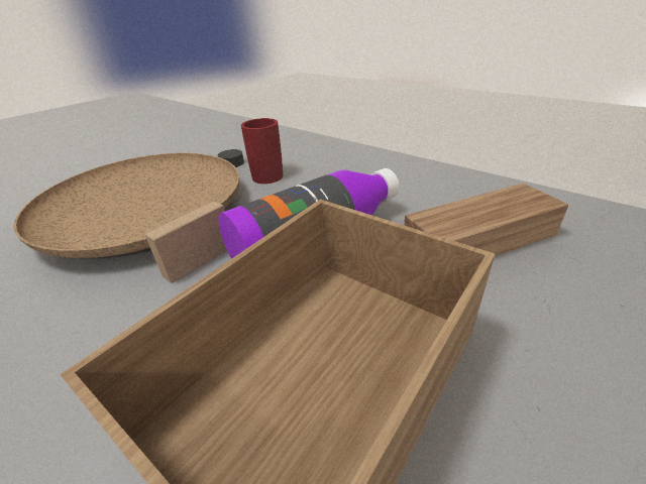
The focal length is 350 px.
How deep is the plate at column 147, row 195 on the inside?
about 0.8 inches

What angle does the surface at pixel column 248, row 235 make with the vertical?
about 43°

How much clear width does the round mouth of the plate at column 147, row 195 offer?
about 8.2 inches

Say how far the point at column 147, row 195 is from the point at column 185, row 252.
about 6.5 inches

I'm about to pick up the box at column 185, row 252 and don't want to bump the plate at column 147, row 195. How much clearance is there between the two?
about 0.5 inches

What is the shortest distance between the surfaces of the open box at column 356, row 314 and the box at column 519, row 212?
about 1.4 inches

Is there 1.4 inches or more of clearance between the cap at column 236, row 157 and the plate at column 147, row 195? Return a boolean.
false

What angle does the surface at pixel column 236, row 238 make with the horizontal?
about 89°

